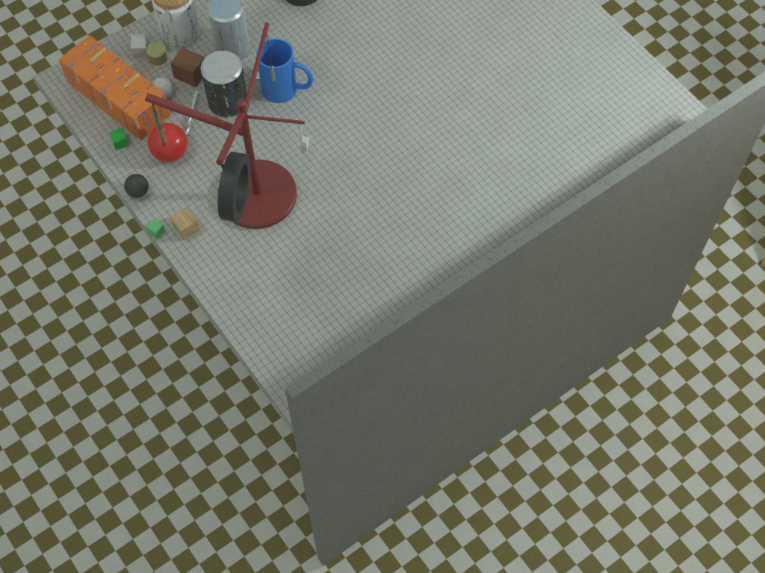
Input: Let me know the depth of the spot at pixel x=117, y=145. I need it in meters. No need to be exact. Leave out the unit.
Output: 2.2
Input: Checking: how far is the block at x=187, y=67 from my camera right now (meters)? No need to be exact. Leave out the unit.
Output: 2.2
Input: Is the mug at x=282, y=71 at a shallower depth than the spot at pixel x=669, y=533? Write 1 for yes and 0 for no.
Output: 1
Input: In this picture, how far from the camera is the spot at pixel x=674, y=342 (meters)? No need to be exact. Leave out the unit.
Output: 2.8
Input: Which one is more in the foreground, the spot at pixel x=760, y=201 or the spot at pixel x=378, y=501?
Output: spot at pixel x=378, y=501
